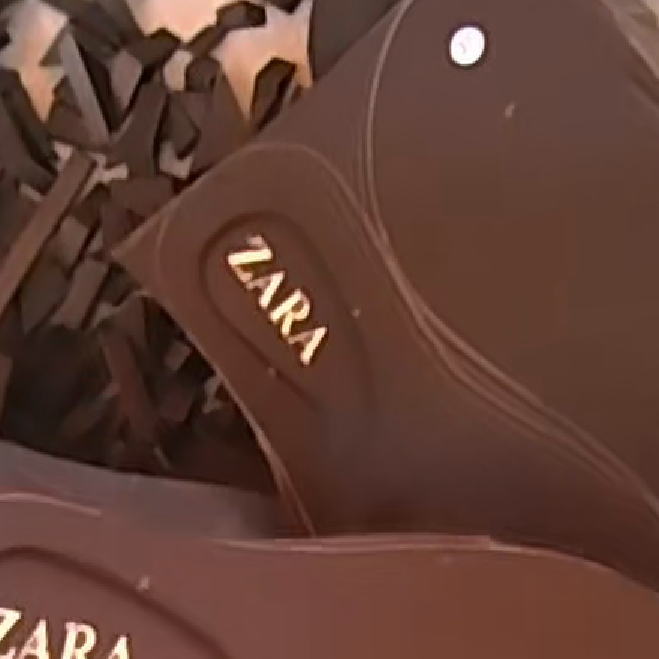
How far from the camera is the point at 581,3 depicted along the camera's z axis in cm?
37.4

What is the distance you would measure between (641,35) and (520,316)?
9.4 cm

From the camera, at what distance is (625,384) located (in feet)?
1.18

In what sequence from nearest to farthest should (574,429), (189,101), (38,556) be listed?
(38,556)
(574,429)
(189,101)

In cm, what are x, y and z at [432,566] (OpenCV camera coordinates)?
(2.4, 5.6, 27.3)

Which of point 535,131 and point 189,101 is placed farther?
point 189,101

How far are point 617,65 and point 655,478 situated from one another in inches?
5.06

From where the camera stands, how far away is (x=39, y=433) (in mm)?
445

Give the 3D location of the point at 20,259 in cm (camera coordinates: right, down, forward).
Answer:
(-11.1, -2.4, 44.0)

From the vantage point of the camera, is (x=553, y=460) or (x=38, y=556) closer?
(x=38, y=556)

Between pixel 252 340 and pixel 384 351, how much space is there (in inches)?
1.76

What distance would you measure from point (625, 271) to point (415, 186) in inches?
2.90

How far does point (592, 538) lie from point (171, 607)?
0.14 metres

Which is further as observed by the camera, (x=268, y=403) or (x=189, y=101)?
(x=189, y=101)

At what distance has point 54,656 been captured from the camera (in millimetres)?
299

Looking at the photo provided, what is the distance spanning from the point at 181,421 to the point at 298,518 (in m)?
0.07

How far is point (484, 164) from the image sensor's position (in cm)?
38.2

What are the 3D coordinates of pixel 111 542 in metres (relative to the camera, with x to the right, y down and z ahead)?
(-0.056, 0.055, 0.304)

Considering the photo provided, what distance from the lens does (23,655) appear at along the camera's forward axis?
30.2 cm

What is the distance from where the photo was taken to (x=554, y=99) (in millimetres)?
376

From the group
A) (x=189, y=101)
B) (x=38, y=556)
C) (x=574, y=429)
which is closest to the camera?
(x=38, y=556)

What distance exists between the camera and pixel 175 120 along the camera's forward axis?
1.487 ft

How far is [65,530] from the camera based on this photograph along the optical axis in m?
0.31
